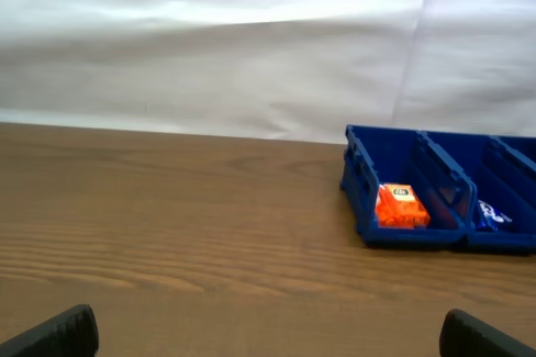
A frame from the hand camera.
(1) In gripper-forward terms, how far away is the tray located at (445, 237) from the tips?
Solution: In the gripper's forward direction, the gap from the tips to the tray located at (445, 237) measures 25 cm.
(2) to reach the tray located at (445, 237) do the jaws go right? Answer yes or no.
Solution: Yes
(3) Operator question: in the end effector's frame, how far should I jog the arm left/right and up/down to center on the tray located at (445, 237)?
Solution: In gripper coordinates, pointing the fingers straight at the tray located at (445, 237) calls for a shift of 17 cm right and 12 cm down.
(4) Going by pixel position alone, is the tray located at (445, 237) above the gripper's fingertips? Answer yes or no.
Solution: Yes.
